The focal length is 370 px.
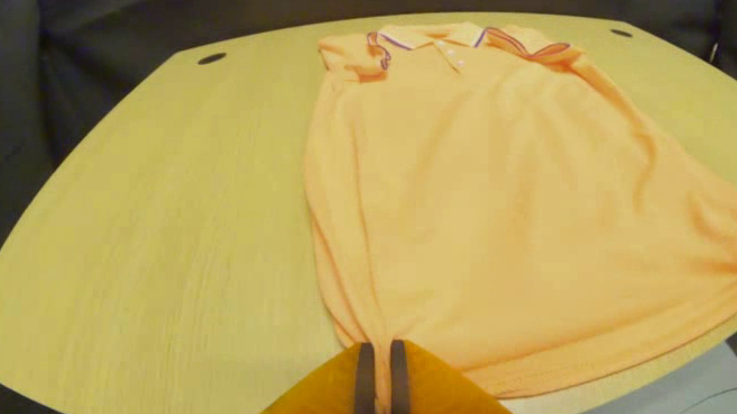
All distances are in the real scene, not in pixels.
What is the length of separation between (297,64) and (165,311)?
431 millimetres

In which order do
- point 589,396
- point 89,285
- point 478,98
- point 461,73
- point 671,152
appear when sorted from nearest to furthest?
point 589,396 → point 89,285 → point 671,152 → point 478,98 → point 461,73

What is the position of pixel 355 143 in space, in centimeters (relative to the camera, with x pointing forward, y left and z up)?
(29.3, 1.1, 6.0)

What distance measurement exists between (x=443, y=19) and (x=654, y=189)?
60.3cm

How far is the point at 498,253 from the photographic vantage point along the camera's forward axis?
0.19m

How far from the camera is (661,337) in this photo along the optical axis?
0.13 metres

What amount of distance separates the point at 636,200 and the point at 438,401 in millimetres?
213

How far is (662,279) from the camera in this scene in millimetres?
156

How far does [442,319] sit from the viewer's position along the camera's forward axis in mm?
165

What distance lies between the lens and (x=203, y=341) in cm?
17.2

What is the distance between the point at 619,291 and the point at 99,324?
32.0cm

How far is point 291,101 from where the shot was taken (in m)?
0.38

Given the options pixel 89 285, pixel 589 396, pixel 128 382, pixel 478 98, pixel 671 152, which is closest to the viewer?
pixel 589 396

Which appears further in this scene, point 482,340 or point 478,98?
point 478,98

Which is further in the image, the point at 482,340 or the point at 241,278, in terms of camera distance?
the point at 241,278

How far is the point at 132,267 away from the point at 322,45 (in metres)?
0.46

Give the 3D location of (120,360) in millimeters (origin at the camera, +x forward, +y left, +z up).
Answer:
(160, 150, -107)

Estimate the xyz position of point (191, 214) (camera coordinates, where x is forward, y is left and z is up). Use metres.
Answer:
(0.252, 0.136, -0.008)

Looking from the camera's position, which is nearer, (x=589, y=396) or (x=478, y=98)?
(x=589, y=396)

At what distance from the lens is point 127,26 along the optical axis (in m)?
0.63

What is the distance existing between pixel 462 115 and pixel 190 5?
730 millimetres

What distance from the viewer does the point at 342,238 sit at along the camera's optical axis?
210mm

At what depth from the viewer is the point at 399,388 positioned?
4.21 inches
